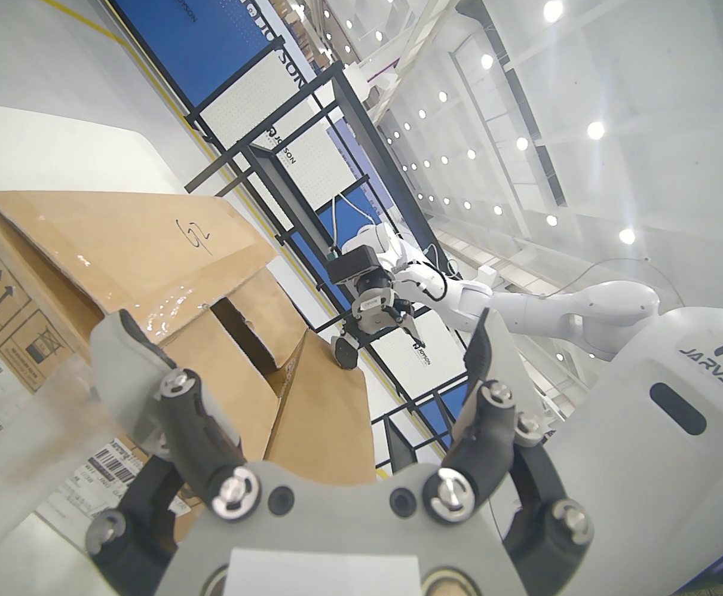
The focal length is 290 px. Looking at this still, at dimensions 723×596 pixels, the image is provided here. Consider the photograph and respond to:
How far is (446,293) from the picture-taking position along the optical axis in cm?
53.0

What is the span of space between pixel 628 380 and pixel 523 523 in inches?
16.21

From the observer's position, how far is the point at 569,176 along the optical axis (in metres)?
4.645

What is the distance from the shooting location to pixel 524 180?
521.2cm

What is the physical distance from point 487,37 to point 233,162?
4.300 meters

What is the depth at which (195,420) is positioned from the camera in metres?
0.067

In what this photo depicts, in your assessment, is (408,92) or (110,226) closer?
(110,226)

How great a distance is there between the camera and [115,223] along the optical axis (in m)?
0.191

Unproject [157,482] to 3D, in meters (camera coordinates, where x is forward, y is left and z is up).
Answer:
(0.071, 0.055, -0.050)

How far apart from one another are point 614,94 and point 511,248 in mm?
3042

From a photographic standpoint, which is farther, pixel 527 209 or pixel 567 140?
pixel 527 209

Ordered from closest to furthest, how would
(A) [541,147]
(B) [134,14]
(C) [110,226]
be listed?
(C) [110,226], (B) [134,14], (A) [541,147]

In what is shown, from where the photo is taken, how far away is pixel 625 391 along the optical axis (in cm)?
35.1

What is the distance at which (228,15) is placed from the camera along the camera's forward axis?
7.323 ft

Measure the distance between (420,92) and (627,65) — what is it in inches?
128.78

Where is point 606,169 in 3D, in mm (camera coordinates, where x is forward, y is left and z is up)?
(4111, -3544, 1849)

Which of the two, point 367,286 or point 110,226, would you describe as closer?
point 110,226

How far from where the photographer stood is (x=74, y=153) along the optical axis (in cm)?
38.6

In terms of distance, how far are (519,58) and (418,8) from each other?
165.1 centimetres

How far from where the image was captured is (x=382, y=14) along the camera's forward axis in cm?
450.6

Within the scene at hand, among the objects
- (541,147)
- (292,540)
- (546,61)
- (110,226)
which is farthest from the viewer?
(541,147)

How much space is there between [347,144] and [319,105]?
428 mm

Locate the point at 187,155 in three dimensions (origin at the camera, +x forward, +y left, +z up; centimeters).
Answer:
(218.5, 140.0, 115.4)
